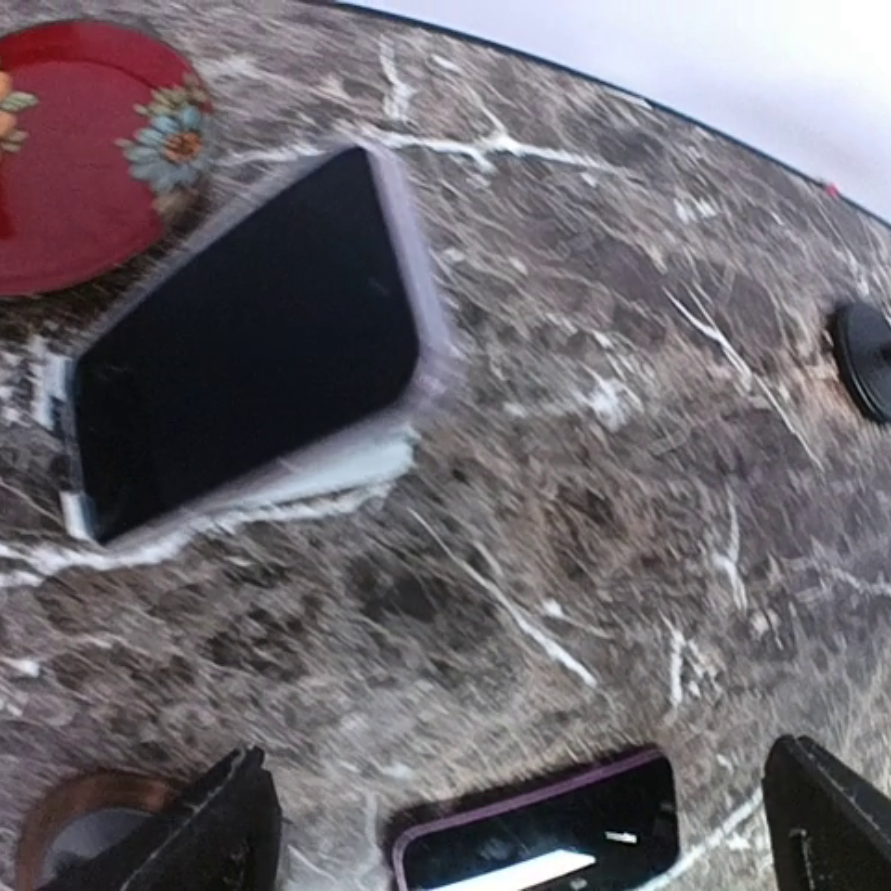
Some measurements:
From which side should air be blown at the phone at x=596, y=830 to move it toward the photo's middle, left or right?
Right.
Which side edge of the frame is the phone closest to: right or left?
Right.
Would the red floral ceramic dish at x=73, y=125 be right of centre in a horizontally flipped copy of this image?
Yes.
